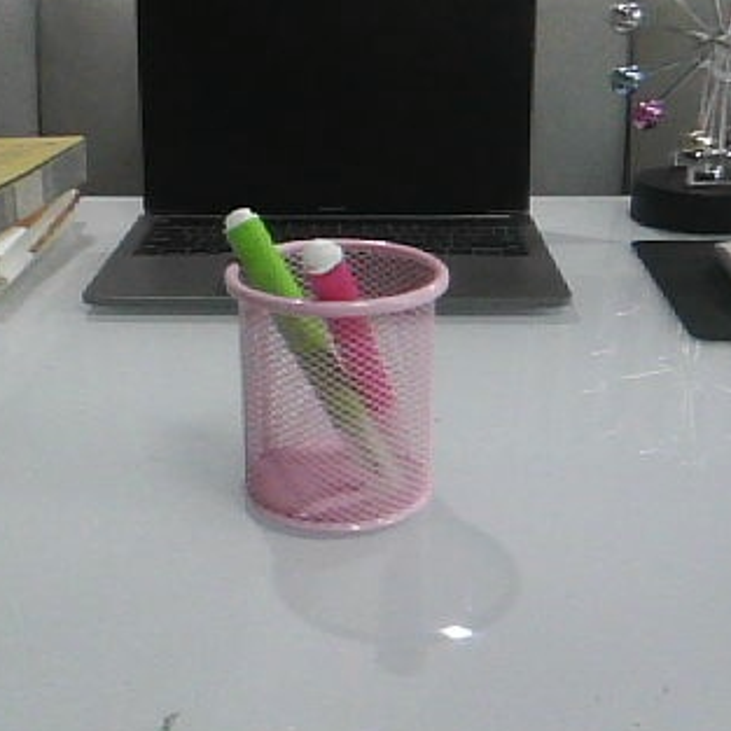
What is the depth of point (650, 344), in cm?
66.2
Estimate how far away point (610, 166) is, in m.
1.139
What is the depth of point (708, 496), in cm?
49.6
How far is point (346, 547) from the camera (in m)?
0.459
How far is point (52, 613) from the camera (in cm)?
41.9
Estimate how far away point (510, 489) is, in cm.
50.3
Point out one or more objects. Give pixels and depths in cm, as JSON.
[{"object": "grey laptop black screen", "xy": [353, 85], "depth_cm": 87.2}, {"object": "ferris wheel desk ornament", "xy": [722, 38], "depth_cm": 85.5}, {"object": "black mouse pad", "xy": [718, 300], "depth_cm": 72.2}]
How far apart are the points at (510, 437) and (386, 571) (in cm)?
13.4
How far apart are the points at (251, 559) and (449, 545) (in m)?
0.080
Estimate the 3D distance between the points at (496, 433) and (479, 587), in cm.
13.9
